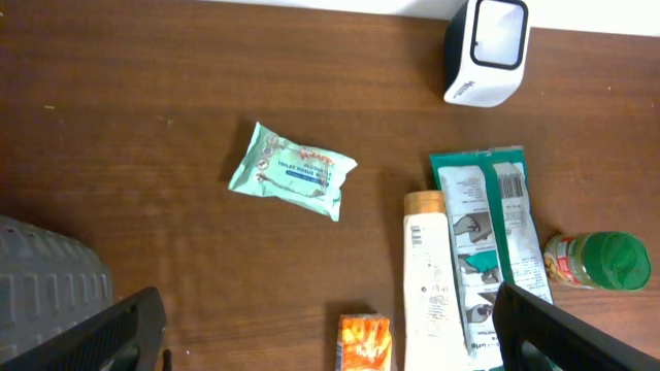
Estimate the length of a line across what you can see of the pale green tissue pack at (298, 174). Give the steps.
True size ≈ 11.1 cm
Opposite edges: (244, 156), (338, 187)
Size in pixels = √((338 − 244)² + (187 − 156)²) = 99 px
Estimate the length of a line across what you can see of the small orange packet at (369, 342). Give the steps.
True size ≈ 5.7 cm
Opposite edges: (338, 342), (391, 342)
Size in pixels = 391 − 338 = 53 px
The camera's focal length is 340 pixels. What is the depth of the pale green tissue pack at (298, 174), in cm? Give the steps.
Depth = focal length × true size / size in pixels = 340 × 11.1 / 99 = 38.1 cm
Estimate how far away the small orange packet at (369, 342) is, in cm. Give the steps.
Depth = focal length × true size / size in pixels = 340 × 5.7 / 53 = 36.6 cm
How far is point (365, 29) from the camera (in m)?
0.469
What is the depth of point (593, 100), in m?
0.523
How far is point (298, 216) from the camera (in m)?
0.397
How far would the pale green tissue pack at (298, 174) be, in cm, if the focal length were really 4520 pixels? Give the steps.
Depth = focal length × true size / size in pixels = 4520 × 11.1 / 99 = 506.8 cm
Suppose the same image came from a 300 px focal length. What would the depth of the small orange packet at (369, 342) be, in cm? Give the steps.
Depth = focal length × true size / size in pixels = 300 × 5.7 / 53 = 32.3 cm
